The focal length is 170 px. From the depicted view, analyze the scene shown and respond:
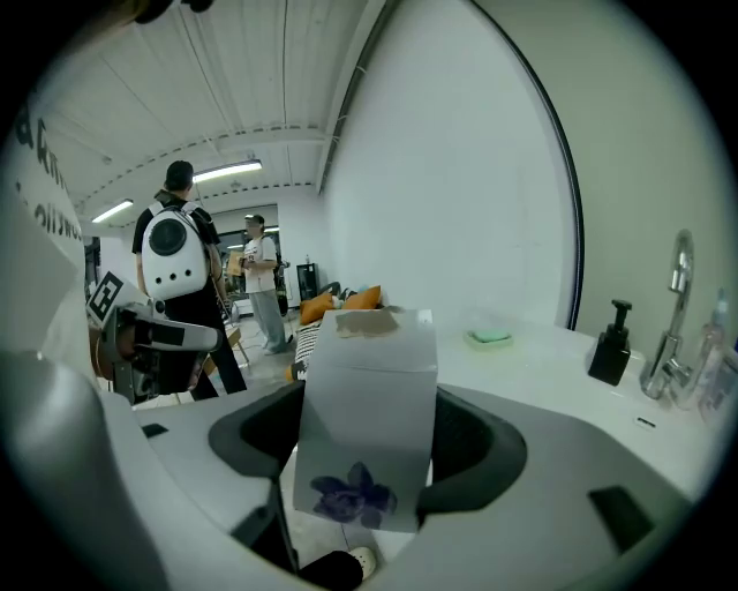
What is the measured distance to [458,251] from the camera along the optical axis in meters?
0.580

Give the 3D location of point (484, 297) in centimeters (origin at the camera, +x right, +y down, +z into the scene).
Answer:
(38.8, -0.5, 50.1)

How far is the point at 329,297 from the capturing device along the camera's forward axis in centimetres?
203.7

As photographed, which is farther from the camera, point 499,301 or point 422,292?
point 422,292

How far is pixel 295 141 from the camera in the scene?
5.990ft

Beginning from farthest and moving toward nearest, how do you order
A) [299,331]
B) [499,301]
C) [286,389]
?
[299,331], [499,301], [286,389]

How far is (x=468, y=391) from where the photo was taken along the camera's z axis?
0.261 ft

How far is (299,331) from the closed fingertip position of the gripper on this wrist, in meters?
1.693

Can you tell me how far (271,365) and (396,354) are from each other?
2050 millimetres

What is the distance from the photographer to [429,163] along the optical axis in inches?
23.91

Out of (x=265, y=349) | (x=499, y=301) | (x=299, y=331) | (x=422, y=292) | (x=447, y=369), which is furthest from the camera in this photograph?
(x=265, y=349)

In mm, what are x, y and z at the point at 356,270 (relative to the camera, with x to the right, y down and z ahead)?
(-90, -307, 1898)

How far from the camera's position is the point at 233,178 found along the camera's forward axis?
8.244 ft

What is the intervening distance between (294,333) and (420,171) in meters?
2.483

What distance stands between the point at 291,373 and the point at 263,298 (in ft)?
4.463

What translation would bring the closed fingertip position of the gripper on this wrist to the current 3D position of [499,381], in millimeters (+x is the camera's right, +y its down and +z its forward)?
(248, 95, 143)

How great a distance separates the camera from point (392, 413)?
83mm

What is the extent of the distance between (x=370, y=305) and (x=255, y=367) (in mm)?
1512

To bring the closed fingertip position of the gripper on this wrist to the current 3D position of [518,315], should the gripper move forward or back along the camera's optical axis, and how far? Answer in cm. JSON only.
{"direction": "forward", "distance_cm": 28.7}

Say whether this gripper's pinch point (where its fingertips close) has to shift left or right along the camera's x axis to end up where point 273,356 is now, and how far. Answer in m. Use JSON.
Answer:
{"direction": "left", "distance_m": 1.087}

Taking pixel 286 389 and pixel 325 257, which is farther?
pixel 325 257

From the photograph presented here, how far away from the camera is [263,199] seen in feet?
10.924

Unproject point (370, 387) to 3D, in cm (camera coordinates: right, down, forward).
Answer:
(0.3, 4.9, 9.1)

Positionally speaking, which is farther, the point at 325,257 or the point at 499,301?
the point at 325,257

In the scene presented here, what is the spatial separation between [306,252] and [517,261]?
3934mm

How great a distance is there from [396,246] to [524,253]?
720mm

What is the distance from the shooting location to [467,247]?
0.539 meters
